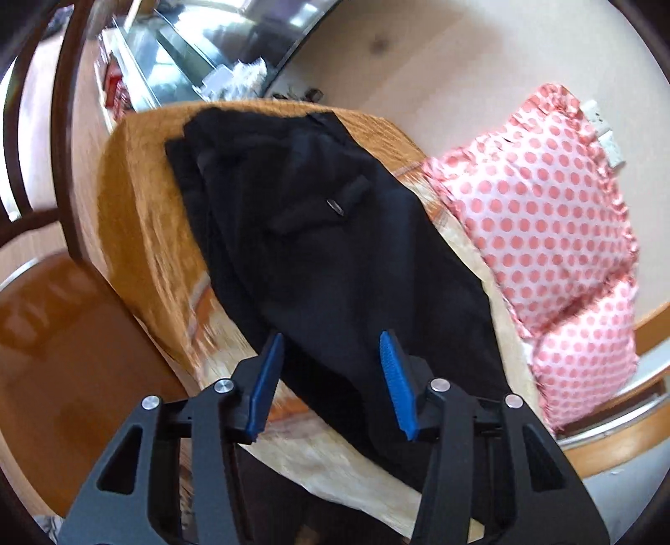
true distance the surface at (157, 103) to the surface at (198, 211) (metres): 0.72
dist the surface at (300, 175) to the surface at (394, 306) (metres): 0.11
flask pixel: Not in the image
